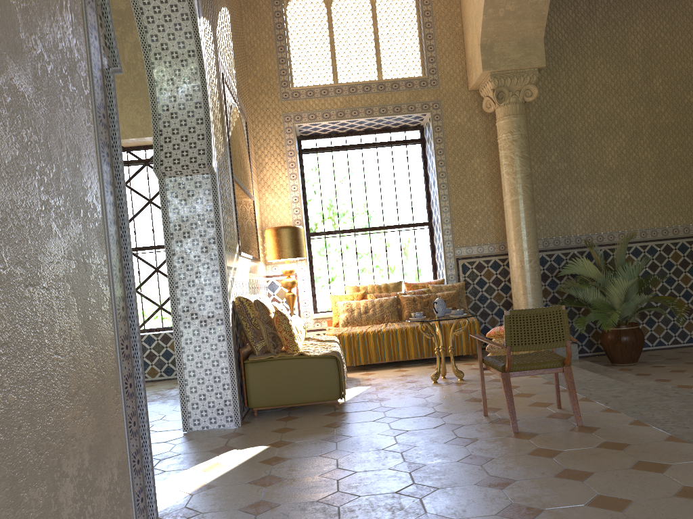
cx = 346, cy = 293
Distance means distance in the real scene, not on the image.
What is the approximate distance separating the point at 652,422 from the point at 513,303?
6.08 metres

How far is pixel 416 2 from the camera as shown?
1254 cm

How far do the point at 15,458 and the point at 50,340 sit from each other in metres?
0.57

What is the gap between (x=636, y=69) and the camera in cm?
1242

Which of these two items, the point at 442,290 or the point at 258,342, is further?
the point at 442,290

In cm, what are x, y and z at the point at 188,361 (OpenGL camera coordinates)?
(-192, -84, -727)

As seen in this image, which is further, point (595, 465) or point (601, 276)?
point (601, 276)

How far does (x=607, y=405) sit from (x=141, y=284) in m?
9.42

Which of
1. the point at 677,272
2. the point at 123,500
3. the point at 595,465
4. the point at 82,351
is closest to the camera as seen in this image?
the point at 82,351

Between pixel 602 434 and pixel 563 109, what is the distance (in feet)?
28.8

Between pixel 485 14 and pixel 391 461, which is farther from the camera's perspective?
pixel 485 14

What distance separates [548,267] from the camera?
12.4 meters

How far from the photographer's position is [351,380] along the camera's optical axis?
10009 millimetres

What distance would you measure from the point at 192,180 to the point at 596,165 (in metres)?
8.83

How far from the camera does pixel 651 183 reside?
40.9 ft

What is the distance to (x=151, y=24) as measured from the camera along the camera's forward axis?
695 cm

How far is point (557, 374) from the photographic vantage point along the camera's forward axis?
22.0 feet

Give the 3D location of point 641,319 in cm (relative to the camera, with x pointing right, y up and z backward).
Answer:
(614, -55, -1249)

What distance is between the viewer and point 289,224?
12.3m

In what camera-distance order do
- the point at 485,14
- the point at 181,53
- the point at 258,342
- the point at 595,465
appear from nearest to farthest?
1. the point at 595,465
2. the point at 181,53
3. the point at 258,342
4. the point at 485,14

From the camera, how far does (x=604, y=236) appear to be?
12.4m

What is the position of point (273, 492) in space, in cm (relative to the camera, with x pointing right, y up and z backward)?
(-59, -161, -483)

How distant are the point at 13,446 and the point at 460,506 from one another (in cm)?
292
